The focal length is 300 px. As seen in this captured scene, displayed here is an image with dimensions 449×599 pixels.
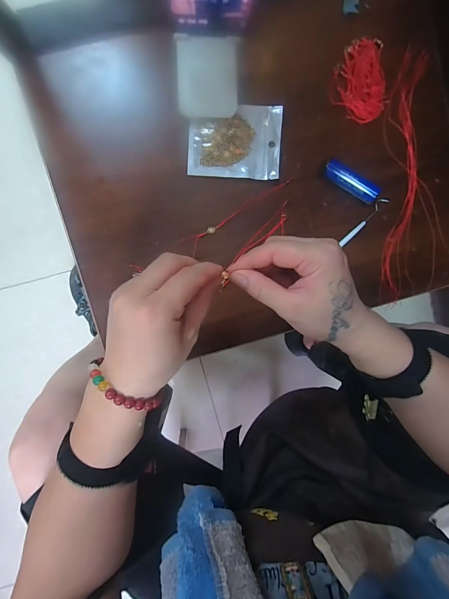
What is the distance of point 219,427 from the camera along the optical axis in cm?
80.8

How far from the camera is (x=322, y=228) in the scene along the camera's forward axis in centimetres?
37.2

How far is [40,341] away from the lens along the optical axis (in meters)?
0.741

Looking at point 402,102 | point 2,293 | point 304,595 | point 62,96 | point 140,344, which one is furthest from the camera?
point 2,293

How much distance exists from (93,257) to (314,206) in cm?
27.2

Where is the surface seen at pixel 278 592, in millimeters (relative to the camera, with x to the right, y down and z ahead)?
(45, 246, 251)

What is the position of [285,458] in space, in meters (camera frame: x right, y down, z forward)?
(0.089, 0.231, 0.435)

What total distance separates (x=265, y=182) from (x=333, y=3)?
0.214 m

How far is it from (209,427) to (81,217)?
25.53 inches

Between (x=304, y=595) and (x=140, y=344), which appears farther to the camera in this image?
(x=304, y=595)

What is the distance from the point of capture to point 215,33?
288 mm

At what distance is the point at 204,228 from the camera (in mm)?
359

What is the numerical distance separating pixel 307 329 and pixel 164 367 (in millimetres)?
122

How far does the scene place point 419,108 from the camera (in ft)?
1.228

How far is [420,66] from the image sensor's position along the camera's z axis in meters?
0.358

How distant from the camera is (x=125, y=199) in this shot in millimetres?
347

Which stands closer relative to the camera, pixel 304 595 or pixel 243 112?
pixel 304 595

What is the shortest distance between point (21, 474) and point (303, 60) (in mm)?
534

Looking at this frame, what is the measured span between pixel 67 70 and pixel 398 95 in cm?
38.1

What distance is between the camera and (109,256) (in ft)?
1.150

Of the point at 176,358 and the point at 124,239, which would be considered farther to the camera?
the point at 124,239

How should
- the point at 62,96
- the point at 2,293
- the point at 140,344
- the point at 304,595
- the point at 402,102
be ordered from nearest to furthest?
the point at 140,344 → the point at 304,595 → the point at 62,96 → the point at 402,102 → the point at 2,293

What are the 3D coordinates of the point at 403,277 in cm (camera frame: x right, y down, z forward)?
(22.9, -2.8, 38.3)
